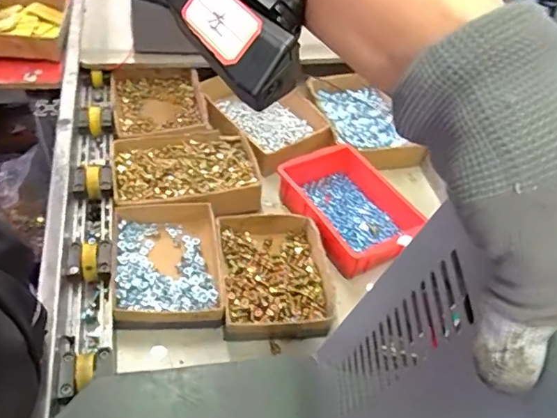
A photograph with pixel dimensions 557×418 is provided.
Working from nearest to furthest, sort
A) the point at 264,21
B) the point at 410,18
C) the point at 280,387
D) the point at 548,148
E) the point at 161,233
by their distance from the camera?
the point at 548,148 < the point at 410,18 < the point at 264,21 < the point at 280,387 < the point at 161,233

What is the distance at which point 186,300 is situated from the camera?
630 mm

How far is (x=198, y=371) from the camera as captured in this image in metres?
0.496

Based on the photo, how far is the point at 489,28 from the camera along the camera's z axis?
17.2 centimetres

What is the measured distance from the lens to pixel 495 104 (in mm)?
171

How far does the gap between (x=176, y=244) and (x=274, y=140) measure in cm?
28.5

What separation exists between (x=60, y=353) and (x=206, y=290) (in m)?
0.191

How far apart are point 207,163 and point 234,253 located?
177 millimetres

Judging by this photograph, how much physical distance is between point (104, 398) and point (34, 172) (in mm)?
696

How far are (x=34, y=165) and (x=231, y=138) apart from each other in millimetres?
451

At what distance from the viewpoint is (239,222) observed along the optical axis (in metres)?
0.736

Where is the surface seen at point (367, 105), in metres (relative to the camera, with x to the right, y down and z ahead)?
(0.158, -0.186, 0.960)

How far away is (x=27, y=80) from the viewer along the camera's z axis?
848 millimetres

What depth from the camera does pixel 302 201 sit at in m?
0.738

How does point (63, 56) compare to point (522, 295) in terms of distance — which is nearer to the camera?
point (522, 295)

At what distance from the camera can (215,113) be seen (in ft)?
2.884

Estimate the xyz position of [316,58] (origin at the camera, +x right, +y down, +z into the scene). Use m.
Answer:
(0.066, -0.272, 0.960)

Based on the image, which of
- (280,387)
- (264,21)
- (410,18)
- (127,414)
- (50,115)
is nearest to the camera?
(410,18)

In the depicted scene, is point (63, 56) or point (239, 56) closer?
point (239, 56)

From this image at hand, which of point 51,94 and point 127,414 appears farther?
point 51,94

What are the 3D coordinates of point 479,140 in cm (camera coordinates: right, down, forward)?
(6.4, -2.2, 17.5)

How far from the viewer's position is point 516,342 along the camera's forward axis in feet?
0.600

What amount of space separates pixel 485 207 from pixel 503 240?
0.011 metres
